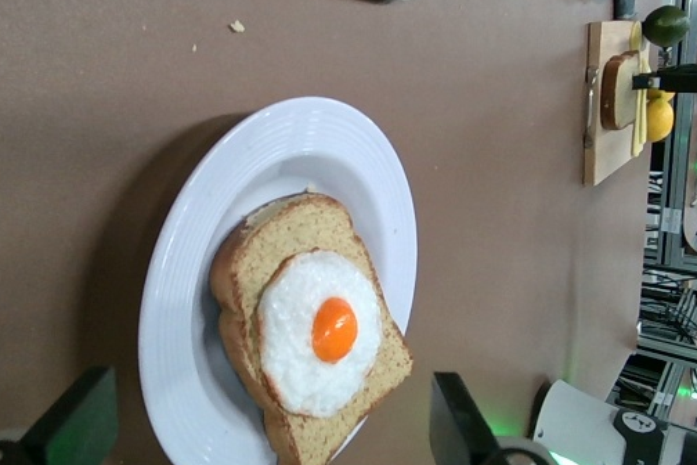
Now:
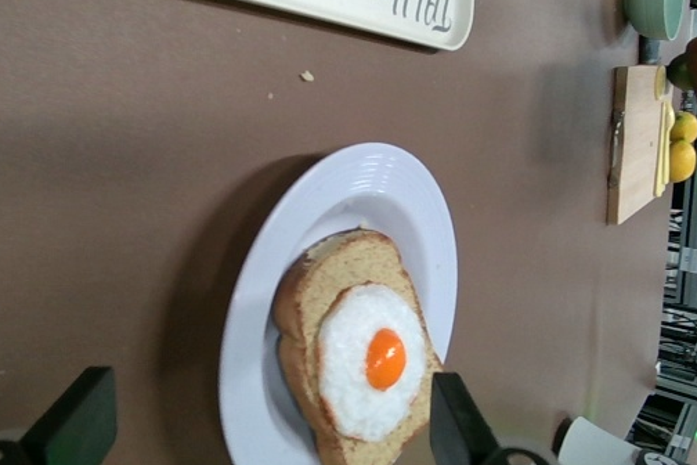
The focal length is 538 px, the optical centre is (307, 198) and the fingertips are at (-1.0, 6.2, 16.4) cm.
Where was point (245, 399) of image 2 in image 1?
[174, 378]
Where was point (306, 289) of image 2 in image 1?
[243, 258]
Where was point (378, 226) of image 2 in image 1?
[325, 189]
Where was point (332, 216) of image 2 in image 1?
[271, 179]
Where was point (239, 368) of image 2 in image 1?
[164, 345]
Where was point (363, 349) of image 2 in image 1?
[308, 320]
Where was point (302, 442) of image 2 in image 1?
[247, 421]
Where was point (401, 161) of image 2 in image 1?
[347, 117]
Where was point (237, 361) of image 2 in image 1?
[160, 337]
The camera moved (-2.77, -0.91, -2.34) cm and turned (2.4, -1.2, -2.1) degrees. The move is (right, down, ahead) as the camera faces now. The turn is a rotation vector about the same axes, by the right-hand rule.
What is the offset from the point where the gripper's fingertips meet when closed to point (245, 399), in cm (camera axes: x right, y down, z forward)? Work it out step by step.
Same point in image 1: (174, 378)
Lens distortion: small
Without the rotation = (174, 378) rotated by (-2.4, 1.2, 2.1) degrees = (177, 398)
Parallax in x = 177 - 245 = -68 px
Pixels from centre = 177 - 307 = -130 px
Depth = (focal length * move right - pixels from centre * move ahead) / parallax = (538 * (-2.77) - (-130) * (-2.34)) / (-68) = (-1490.26 - 304.2) / (-68) = -1794.46 / (-68) = 26.4 cm
Right of the camera = (x - centre x) * depth / focal length = (245 - 307) * 26.4 / 538 = -3.0 cm
Down from the camera = (y - centre y) * depth / focal length = (399 - 198) * 26.4 / 538 = 9.9 cm
Offset = (right, down, depth) - fingertips = (-3.0, 9.9, 26.4) - (-1.0, 6.2, 16.4) = (-2.0, 3.7, 10.0) cm
Between the fingers? no
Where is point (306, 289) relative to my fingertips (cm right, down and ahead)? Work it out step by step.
Same point in image 1: (243, 258)
Lens distortion: small
Without the rotation = (243, 258) rotated by (-2.4, 1.2, 2.1) degrees = (252, 279)
Parallax in x = 252 - 306 = -54 px
Pixels from centre = 252 - 307 = -55 px
Depth = (focal length * move right - pixels from centre * move ahead) / parallax = (538 * (-2.77) - (-55) * (-2.34)) / (-54) = (-1490.26 - 128.7) / (-54) = -1618.96 / (-54) = 30.0 cm
Right of the camera = (x - centre x) * depth / focal length = (306 - 307) * 30.0 / 538 = -0.1 cm
Down from the camera = (y - centre y) * depth / focal length = (289 - 198) * 30.0 / 538 = 5.1 cm
Offset = (right, down, depth) - fingertips = (-0.1, 5.1, 30.0) - (-1.0, 6.2, 16.4) = (0.9, -1.1, 13.6) cm
Between the fingers? no
